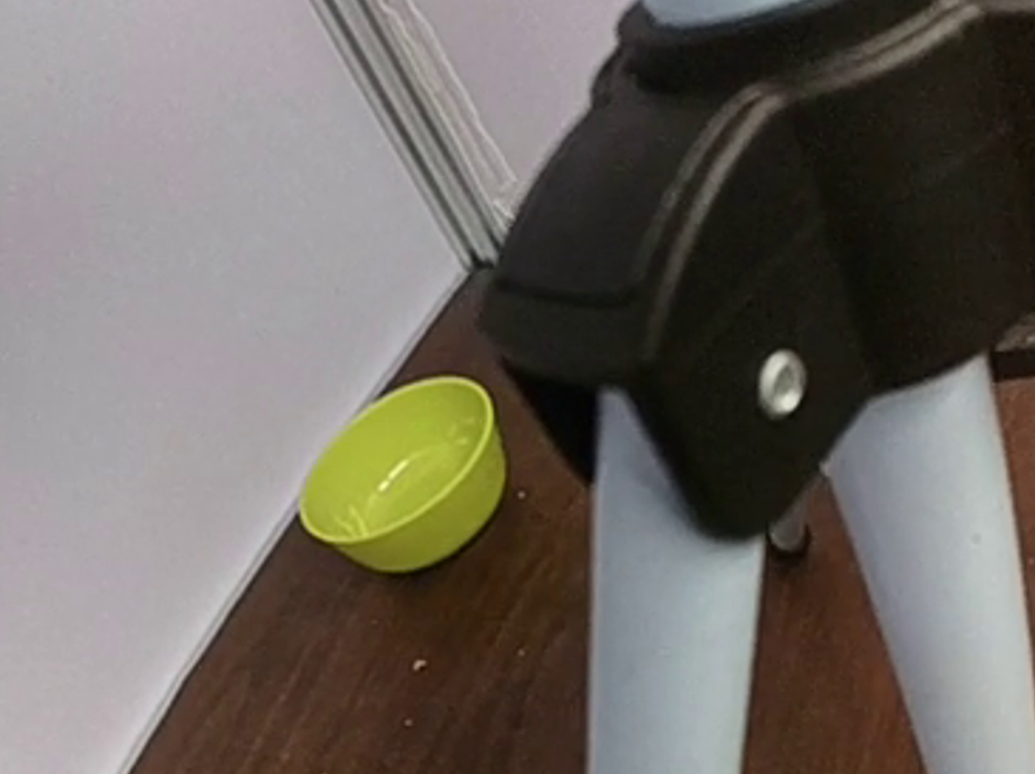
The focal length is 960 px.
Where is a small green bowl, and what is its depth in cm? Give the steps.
Position in the image: (415, 460)
Edge pixels: (346, 553), (487, 397)
Span in the image = √((487 - 346)² + (553 - 397)²) = 210 px
Real span ≈ 10.7 cm
Distance from the camera = focal length × real span / span in the image = 960 × 10.7 / 210 = 48.9 cm
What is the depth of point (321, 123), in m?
0.622
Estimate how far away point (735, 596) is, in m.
0.069
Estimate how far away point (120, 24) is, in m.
0.480
